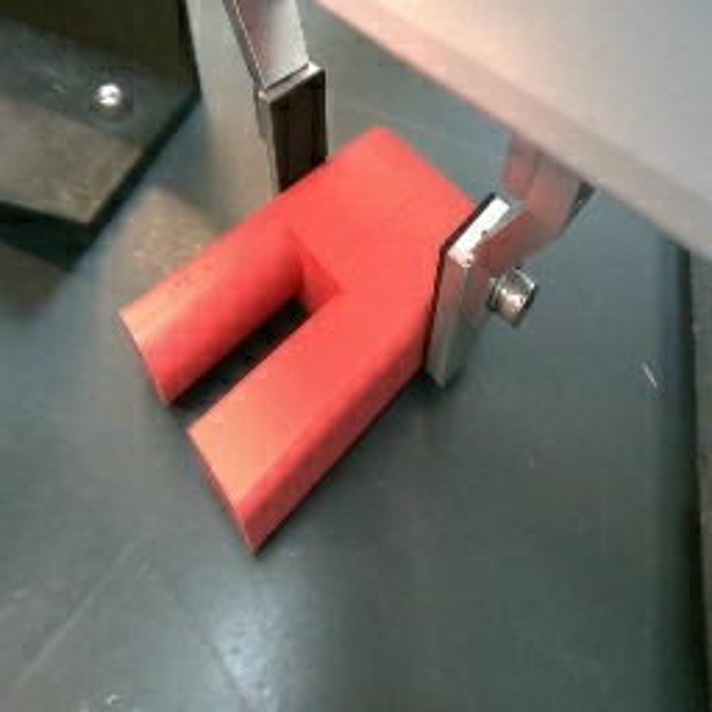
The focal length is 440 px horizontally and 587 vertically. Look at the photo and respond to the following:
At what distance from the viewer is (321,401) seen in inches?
4.60

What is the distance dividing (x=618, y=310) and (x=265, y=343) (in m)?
0.127

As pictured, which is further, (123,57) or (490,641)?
(123,57)

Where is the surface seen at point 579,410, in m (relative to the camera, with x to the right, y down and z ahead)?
(0.074, 0.013, 0.139)

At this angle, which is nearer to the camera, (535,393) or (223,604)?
(223,604)

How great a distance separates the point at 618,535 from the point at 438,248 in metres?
0.082

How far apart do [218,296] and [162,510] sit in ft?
0.163

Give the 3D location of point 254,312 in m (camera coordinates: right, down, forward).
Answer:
(-0.031, -0.011, 0.143)

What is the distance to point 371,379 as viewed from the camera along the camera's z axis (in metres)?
0.123

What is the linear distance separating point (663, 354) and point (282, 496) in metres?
0.135

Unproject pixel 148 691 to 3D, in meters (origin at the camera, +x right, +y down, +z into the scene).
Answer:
(-0.047, 0.059, 0.101)

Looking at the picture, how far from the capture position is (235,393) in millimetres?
118

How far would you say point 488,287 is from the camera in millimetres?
119

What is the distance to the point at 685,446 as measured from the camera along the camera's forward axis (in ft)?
0.442

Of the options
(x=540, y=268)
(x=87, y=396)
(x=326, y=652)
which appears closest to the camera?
(x=326, y=652)

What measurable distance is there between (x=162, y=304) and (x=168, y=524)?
4.8cm

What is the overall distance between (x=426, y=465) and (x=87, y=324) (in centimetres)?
11.6

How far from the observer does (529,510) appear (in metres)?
0.124

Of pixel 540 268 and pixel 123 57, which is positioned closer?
pixel 540 268

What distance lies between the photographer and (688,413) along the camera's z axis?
0.459ft

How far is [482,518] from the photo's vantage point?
4.82 inches

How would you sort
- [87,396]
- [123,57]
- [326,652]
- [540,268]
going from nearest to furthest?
1. [326,652]
2. [87,396]
3. [540,268]
4. [123,57]

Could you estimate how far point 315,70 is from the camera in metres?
0.146
